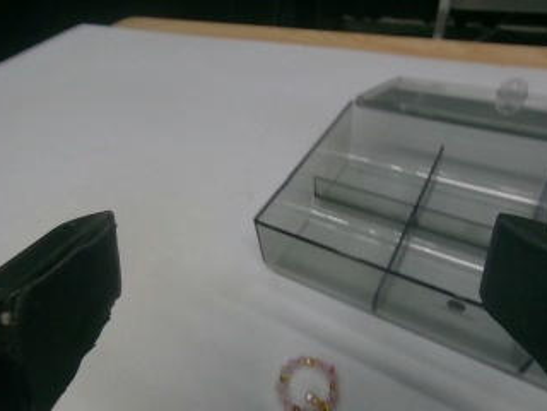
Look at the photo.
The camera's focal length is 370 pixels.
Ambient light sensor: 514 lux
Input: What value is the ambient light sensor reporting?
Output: The ambient light sensor reads 514 lux.
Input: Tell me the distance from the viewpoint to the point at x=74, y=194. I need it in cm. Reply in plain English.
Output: The depth is 27.7 cm.
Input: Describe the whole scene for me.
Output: The view looks down at a white tabletop with a wood-coloured edge and a dark background behind it. A transparent divided box with its lid open is on the right, and a pink beaded loop with gold accents lies near the bottom. Two dark gripper fingers come in from the left and right edges.
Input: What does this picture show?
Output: A clear plastic box with compartments and a small loop of pink and gold beads sit on a white surface, with dark gripper fingers at the sides.
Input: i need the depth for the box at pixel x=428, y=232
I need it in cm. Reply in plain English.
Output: Estimated at 21.0 cm.
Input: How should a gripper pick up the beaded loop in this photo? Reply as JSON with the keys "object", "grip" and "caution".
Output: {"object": "beaded loop", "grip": "pinch lightly across a few beads", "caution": "avoid pulling hard, as the string could snap"}
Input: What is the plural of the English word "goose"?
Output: Geese
